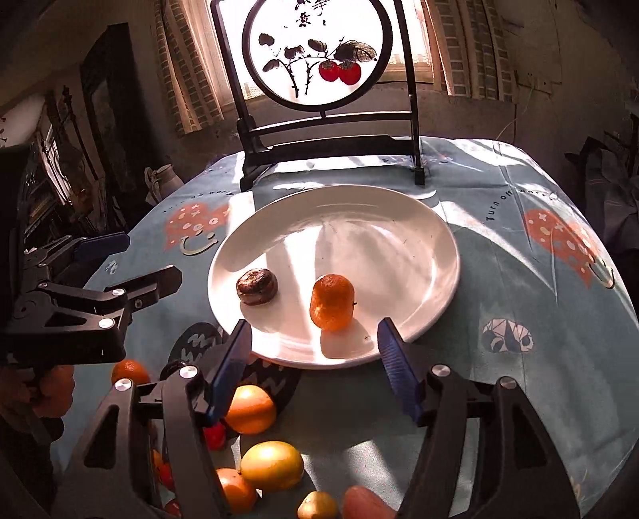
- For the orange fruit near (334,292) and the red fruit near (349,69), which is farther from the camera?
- the red fruit
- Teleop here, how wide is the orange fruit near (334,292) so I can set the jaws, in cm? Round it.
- 3 cm
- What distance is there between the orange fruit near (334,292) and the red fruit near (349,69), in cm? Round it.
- 38 cm
